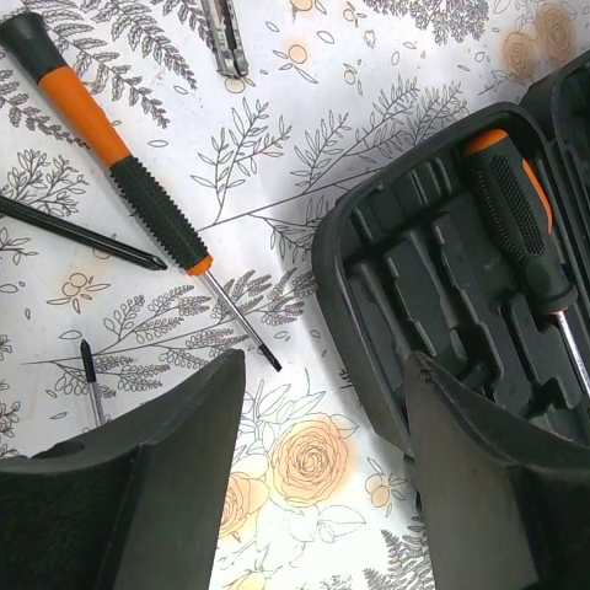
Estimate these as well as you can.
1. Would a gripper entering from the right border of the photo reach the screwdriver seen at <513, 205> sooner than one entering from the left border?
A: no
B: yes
B
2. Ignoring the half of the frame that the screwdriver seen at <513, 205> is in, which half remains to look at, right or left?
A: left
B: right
A
